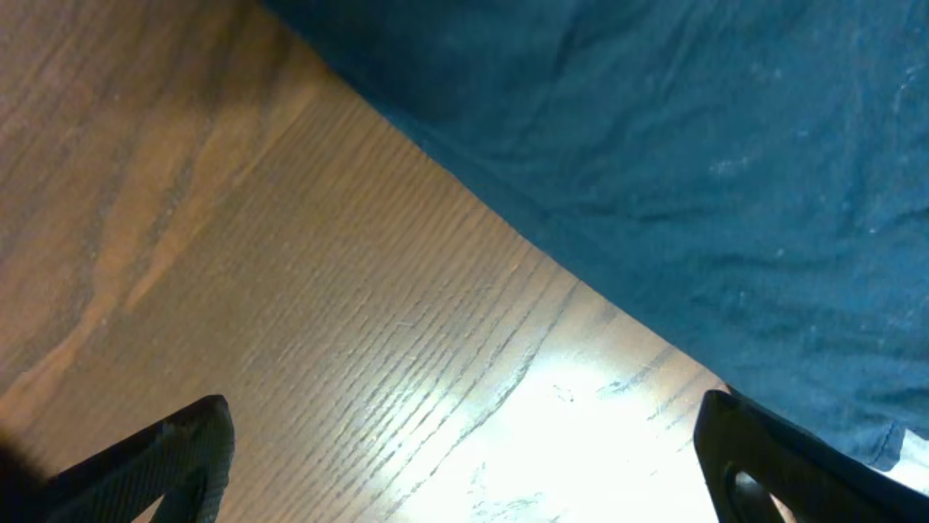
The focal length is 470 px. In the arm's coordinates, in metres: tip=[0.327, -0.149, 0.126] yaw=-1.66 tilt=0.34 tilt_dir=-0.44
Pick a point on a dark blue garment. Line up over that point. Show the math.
Dark blue garment: at (688, 135)
Spot straight below the gripper: (426, 302)
Offset right in the image ~ 0.116 m
Offset up in the image ~ 0.079 m
Image right, in the arm's axes = (cos(yaw), sin(yaw)) = (cos(-1.66), sin(-1.66)) = (-0.089, -0.996)
Image up, in the arm's axes = (-sin(yaw), cos(yaw)) = (0.996, -0.089)
Move = offset right * image right + offset up * image up = 0.116 * (-0.089, -0.996) + 0.079 * (0.996, -0.089) = (0.068, -0.123) m
New position = tip + move = (0.327, -0.149) + (0.068, -0.123) = (0.395, -0.272) m
Distance to move = sqrt(0.068**2 + (-0.123)**2) = 0.141 m
Already lined up (within 0.02 m)? 0.141 >= 0.02, so no
